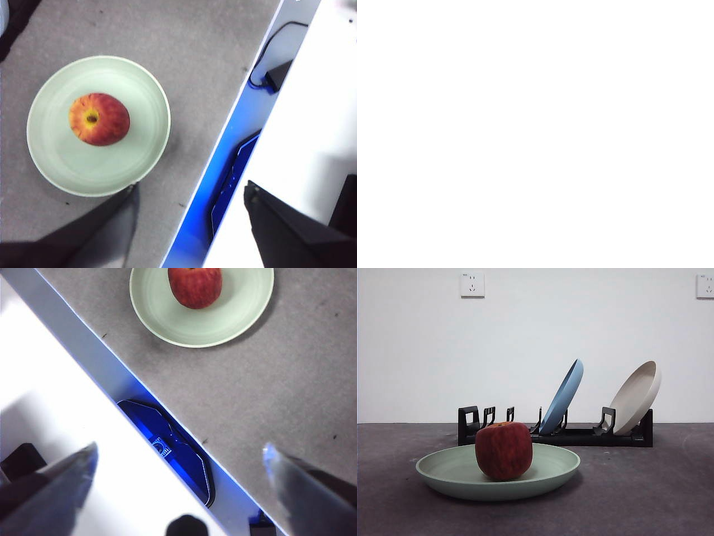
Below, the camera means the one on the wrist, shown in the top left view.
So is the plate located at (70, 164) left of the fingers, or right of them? left
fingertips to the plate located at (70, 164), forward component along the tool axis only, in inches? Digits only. 8.8
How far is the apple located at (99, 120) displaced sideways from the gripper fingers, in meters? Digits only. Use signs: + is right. -0.114
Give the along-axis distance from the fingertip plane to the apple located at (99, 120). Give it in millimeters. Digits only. 200
